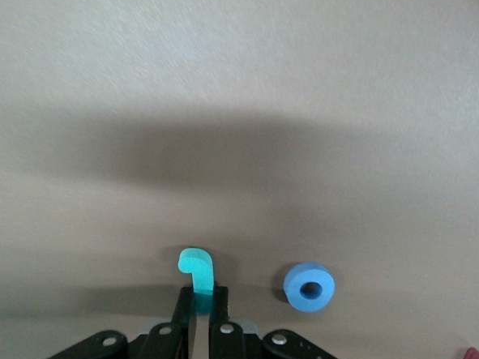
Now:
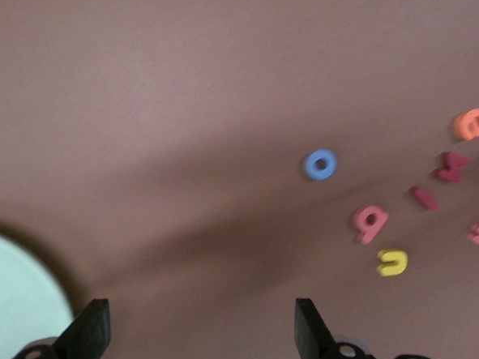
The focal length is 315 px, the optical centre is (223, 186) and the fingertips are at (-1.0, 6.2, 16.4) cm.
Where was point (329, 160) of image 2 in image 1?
[323, 292]
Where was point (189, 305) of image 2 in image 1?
out of view
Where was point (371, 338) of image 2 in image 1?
out of view
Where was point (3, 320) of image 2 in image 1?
out of view
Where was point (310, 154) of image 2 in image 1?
[303, 272]
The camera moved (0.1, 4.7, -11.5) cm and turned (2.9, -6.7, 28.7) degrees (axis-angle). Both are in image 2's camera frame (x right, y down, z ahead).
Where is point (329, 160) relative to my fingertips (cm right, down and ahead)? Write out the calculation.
Match in image 1: (323, 292)
Lens distortion: small
Without the rotation = (323, 292) rotated by (-2.9, 6.7, -28.7) degrees = (412, 240)
Disparity in x = 412 - 329 = 83 px
Pixels from centre = 412 - 223 = 189 px
Depth = (focal length * move right - pixels from centre * move ahead) / disparity = (315 * 0.1 - 189 * (-11.5)) / 83 = (31.5 - (-2173.5)) / 83 = 2205 / 83 = 26.6 cm
Right of the camera = (x - centre x) * depth / focal length = (329 - 223) * 26.6 / 315 = 9.0 cm
Down from the camera = (y - centre y) * depth / focal length = (160 - 186) * 26.6 / 315 = -2.2 cm
From the fingertips = (right, down, depth) - fingertips = (9.0, -2.2, 26.6) - (-1.0, 6.2, 16.4) = (10.0, -8.4, 10.2) cm
Is that point where the fingertips would close? no
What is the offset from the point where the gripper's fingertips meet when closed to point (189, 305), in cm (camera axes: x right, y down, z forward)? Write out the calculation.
Match in image 1: out of view, so can't triangulate
Estimated depth ~ 28.5 cm
Right of the camera = (x - centre x) * depth / focal length = (189 - 223) * 28.5 / 315 = -3.1 cm
Down from the camera = (y - centre y) * depth / focal length = (305 - 186) * 28.5 / 315 = 10.8 cm
From the fingertips = (right, down, depth) - fingertips = (-3.1, 10.8, 28.5) - (-1.0, 6.2, 16.4) = (-2.1, 4.6, 12.1) cm
Is that point where the fingertips would close? no
